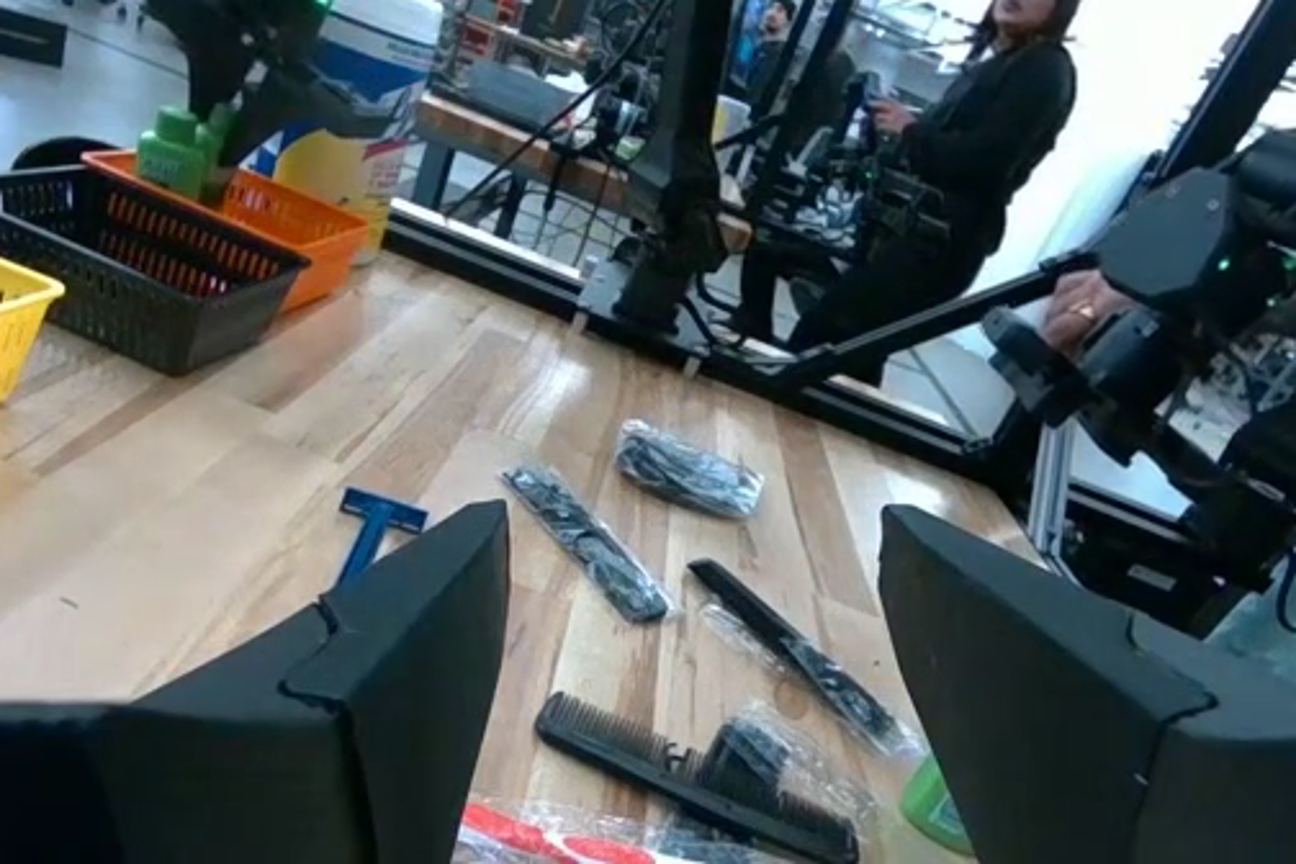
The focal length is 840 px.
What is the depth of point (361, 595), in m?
0.078
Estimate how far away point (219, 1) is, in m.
0.468
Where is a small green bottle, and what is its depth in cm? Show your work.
Position in the image: (171, 165)
Opposite edges: (164, 186), (188, 113)
Size in pixels = √((188 - 164)² + (186 - 113)²) = 77 px
Real size ≈ 4.9 cm
Distance = focal length · real size / size in pixels = 840 · 4.9 / 77 = 53.5 cm
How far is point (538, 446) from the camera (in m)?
0.522
